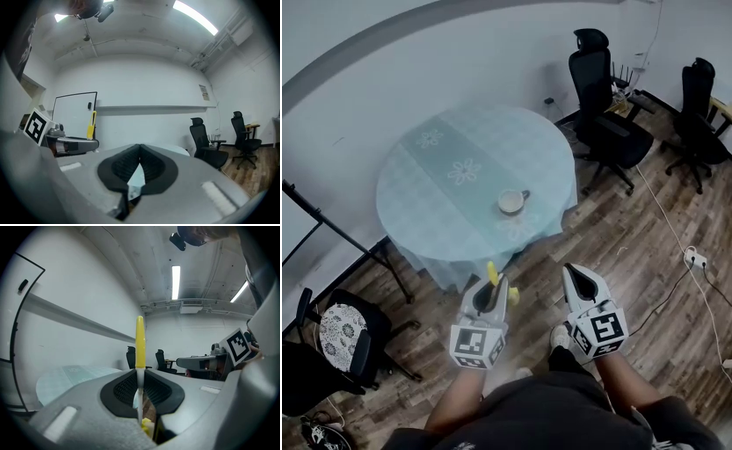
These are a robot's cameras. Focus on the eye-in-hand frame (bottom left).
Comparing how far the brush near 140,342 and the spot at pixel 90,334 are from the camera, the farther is the spot at pixel 90,334.
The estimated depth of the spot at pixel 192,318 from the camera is 2.83m.
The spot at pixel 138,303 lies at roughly 2.81m from the camera.
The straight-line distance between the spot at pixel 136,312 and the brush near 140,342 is 2.66m.
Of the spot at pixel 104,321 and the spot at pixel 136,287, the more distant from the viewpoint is the spot at pixel 136,287.
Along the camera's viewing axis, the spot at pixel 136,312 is 2.57m out.
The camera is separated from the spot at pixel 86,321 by 0.95m.
